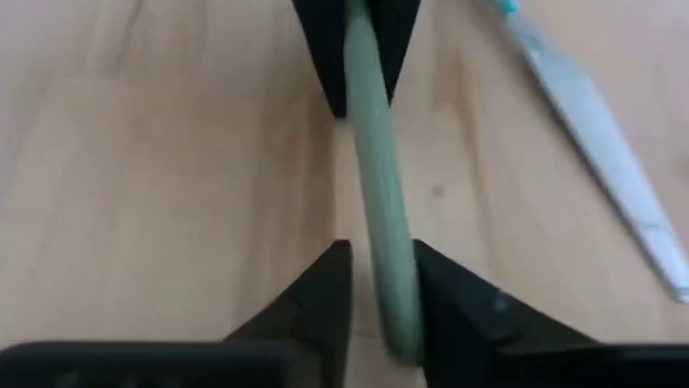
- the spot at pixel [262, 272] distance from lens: 115 mm.
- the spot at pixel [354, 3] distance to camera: 115 mm.
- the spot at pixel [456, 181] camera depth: 133 mm.
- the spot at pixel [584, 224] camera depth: 131 mm.
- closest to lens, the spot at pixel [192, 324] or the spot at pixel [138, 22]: The spot at pixel [192, 324].
